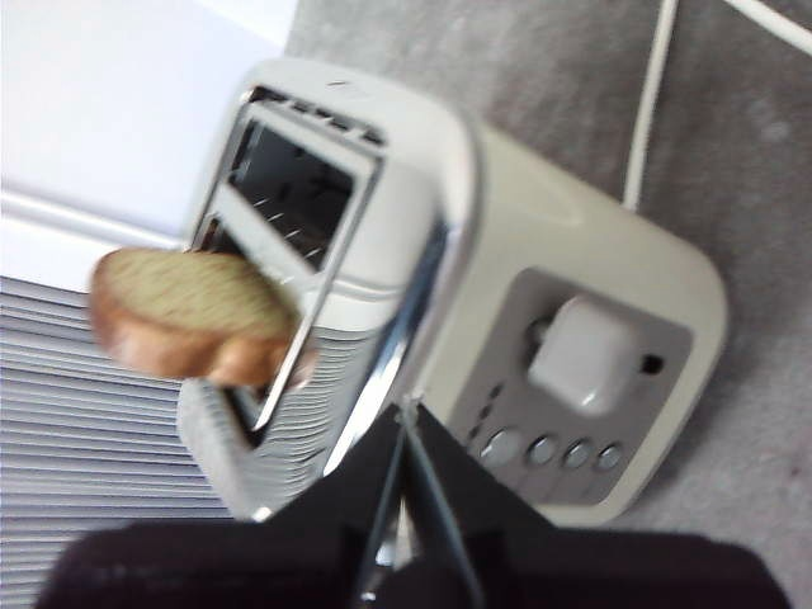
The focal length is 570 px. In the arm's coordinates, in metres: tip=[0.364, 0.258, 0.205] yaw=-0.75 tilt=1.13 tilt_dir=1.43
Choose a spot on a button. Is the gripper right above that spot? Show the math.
Button: pixel (584, 357)
Where the gripper would land: (755, 493)
Offset right in the picture ≈ 0.015 m (measured parallel to the ground, though from here the point appears left of the landing spot)
Offset up in the picture ≈ 0.022 m
Picture right, in the arm's axes = (cos(yaw), sin(yaw)) = (cos(-0.75), sin(-0.75)) = (0.732, -0.682)
Picture up, in the arm's axes = (-sin(yaw), cos(yaw)) = (0.682, 0.732)
Move = offset right × picture right + offset up × picture up = 0.015 × (0.732, -0.682) + 0.022 × (0.682, 0.732) = (0.026, 0.006) m
Goal = tip + move = (0.364, 0.258) + (0.026, 0.006) = (0.390, 0.264) m
Length of the move = √(0.026² + 0.006²) = 0.027 m
Lined up (within 0.02 m)? 0.027 ≥ 0.02, so no
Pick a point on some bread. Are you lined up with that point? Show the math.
Bread: pixel (192, 312)
Where the gripper would land: (755, 493)
Offset right in the picture ≈ -0.108 m
Offset up in the picture ≈ 0.058 m
Picture right, in the arm's axes = (cos(yaw), sin(yaw)) = (cos(-0.75), sin(-0.75)) = (0.732, -0.682)
Picture up, in the arm's axes = (-sin(yaw), cos(yaw)) = (0.682, 0.732)
Move = offset right × picture right + offset up × picture up = -0.108 × (0.732, -0.682) + 0.058 × (0.682, 0.732) = (-0.039, 0.116) m
Goal = tip + move = (0.364, 0.258) + (-0.039, 0.116) = (0.325, 0.374) m
Length of the move = √((-0.039)² + 0.116²) = 0.122 m
Lined up (within 0.02 m)? 0.122 ≥ 0.02, so no
